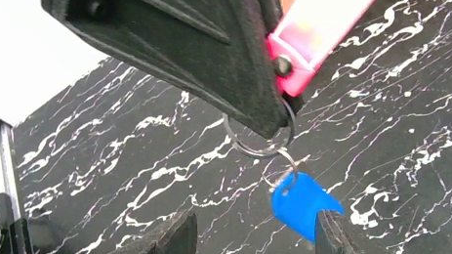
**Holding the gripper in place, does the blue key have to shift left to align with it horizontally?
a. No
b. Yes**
b

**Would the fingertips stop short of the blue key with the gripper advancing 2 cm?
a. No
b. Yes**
a

